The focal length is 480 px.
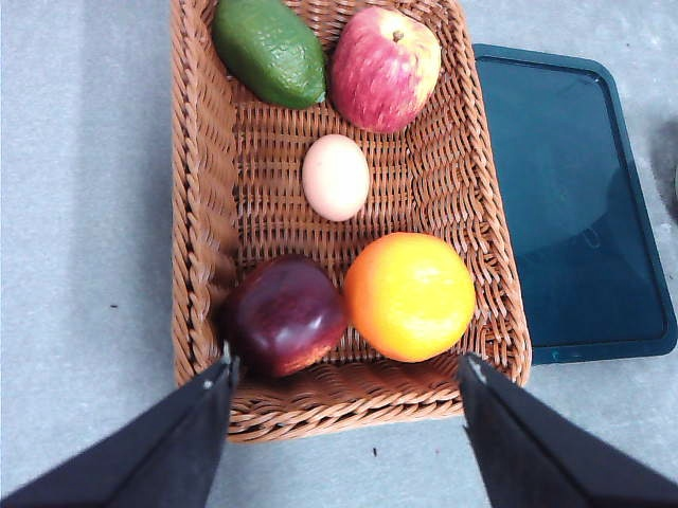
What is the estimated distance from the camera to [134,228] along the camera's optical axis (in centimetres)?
30.2

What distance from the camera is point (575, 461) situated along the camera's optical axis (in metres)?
0.078

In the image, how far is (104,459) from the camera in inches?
3.11

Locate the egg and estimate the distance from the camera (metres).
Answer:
[336,178], 0.299 metres

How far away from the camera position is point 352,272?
0.282 m

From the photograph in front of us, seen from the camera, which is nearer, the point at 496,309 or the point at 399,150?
the point at 496,309

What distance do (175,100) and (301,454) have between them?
21.9 cm

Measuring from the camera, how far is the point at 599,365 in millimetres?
374

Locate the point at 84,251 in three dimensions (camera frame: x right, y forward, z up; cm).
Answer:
(-16.1, 29.1, 0.1)

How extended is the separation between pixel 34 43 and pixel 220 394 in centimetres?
32.3

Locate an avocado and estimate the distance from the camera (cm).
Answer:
[269, 51], 29.6 cm

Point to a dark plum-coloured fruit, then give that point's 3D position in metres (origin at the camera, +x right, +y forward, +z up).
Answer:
[282,316], at (-0.035, 0.241, -0.032)

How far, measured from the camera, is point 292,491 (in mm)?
286

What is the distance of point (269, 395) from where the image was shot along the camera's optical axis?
0.249m

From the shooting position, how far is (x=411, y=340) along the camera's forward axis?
26.5 centimetres

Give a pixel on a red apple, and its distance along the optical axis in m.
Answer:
[384,68], 0.295 m

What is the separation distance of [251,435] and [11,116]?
0.249 m

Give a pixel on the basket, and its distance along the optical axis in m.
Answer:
(202, 191), 0.259 m

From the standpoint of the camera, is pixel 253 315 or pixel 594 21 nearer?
pixel 253 315

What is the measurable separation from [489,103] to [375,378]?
258mm

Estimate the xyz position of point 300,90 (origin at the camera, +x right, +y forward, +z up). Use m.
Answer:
(-0.034, 0.312, 0.105)

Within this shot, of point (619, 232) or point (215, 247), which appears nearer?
point (215, 247)
